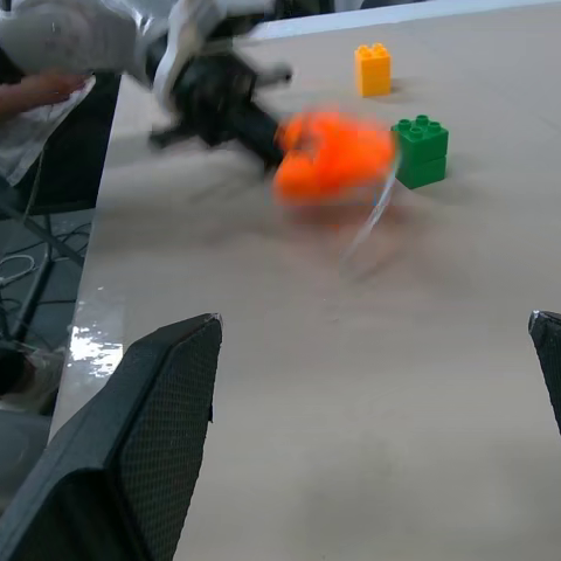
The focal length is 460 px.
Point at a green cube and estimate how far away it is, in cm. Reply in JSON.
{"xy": [423, 139], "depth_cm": 31.4}
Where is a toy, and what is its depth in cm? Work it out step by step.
Location: (371, 59)
Edges: (373, 44), (373, 95)
Apparent size = 95 - 44 = 51 px
True size ~ 5.0 cm
Depth = focal length * true size / apparent size = 460 * 5.0 / 51 = 45.1 cm
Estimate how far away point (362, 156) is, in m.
0.268
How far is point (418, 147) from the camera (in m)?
0.316
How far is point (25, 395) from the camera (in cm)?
103.7
